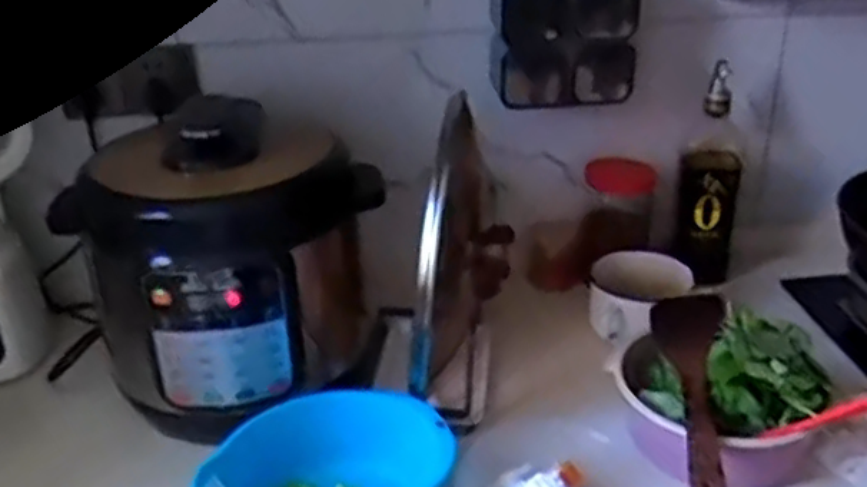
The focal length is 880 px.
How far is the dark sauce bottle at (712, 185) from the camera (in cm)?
121.6
